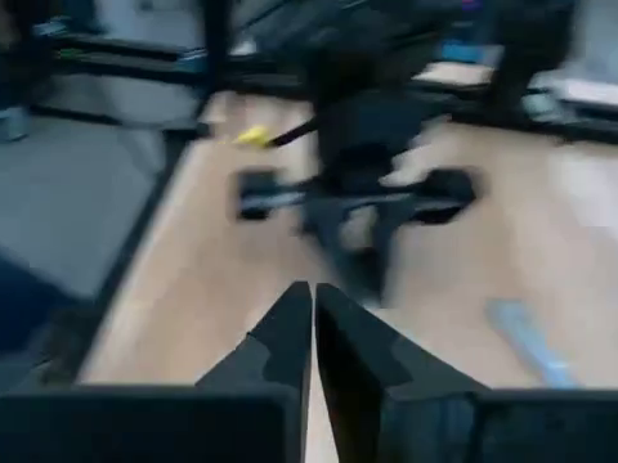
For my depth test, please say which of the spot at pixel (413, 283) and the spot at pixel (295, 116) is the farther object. The spot at pixel (295, 116).
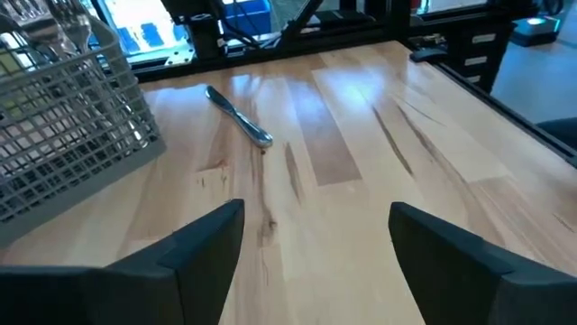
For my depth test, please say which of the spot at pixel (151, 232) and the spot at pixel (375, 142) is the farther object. The spot at pixel (375, 142).
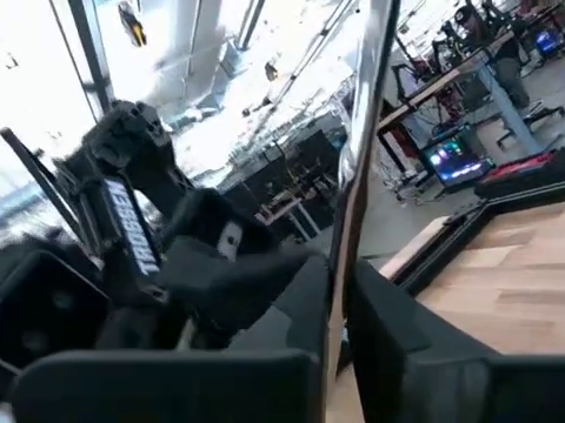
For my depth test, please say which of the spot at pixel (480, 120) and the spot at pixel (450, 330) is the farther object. The spot at pixel (480, 120).
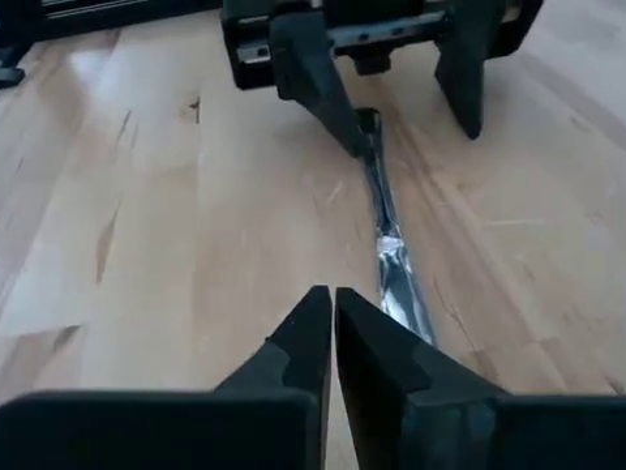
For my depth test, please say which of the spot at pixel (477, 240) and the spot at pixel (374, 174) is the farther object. The spot at pixel (374, 174).
